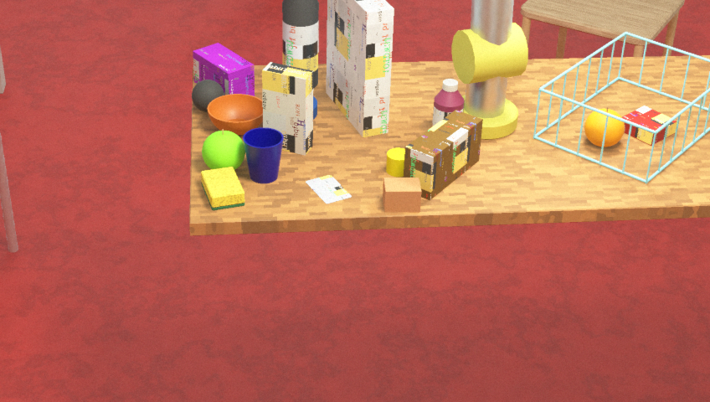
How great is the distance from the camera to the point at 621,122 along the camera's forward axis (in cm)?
242.0

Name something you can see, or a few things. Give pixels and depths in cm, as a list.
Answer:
- sponge (223, 188): 223.4 cm

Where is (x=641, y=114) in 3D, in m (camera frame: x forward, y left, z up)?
(2.510, -0.587, 0.177)

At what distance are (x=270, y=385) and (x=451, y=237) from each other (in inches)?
33.13

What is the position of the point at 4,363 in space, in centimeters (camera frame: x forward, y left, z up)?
(315.5, 90.1, -41.7)

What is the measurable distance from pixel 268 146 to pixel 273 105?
0.087 meters

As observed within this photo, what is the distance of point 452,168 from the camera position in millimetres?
2307

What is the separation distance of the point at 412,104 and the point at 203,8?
8.477 feet

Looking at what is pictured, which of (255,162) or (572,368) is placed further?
(572,368)

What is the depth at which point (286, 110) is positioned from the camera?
2.356 m

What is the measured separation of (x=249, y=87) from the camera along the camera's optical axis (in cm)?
257.0

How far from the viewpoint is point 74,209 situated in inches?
147.61

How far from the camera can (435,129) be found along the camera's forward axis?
2306 mm

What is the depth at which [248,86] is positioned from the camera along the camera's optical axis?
2565 millimetres

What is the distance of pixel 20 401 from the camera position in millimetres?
3038

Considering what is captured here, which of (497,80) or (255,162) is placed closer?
(255,162)

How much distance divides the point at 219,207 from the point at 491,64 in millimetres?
601

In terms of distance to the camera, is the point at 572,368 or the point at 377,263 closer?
the point at 572,368
